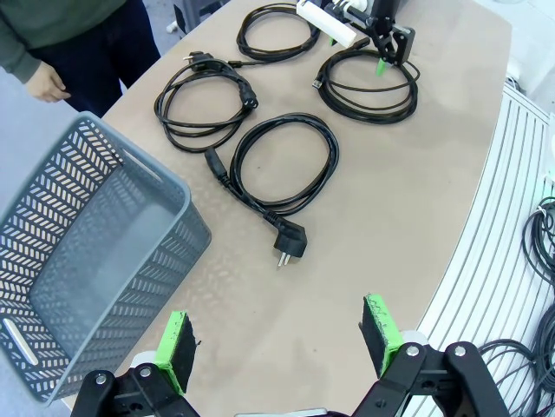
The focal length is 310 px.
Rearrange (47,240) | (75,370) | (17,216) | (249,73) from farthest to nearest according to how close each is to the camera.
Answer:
1. (249,73)
2. (47,240)
3. (17,216)
4. (75,370)

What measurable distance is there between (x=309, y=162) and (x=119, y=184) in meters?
0.28

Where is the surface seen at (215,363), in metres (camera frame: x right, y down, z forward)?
(-0.075, 0.183, 0.347)

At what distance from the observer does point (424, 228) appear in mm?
389

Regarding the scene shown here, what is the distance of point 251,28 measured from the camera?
530 millimetres

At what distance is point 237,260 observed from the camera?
0.39m

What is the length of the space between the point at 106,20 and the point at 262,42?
1.513 feet

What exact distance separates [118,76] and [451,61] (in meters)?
0.93

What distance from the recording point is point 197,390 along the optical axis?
33.6cm

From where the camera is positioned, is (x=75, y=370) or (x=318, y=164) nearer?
(x=75, y=370)

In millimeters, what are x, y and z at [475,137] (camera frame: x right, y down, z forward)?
(323, -122, 431)

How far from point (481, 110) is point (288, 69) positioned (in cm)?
34.6

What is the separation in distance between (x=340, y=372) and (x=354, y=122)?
0.34 metres

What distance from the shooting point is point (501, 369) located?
16.89 inches

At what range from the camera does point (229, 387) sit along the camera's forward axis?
33.7 centimetres

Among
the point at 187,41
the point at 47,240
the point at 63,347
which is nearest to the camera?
the point at 63,347

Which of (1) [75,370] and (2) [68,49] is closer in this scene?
(1) [75,370]

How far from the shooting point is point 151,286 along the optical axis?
0.999ft

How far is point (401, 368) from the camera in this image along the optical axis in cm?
8.3

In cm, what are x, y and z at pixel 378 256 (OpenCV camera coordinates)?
(12.8, 5.5, 38.0)

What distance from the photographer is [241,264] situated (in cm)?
38.6

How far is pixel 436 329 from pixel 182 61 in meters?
0.66

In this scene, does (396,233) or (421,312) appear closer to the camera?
(421,312)
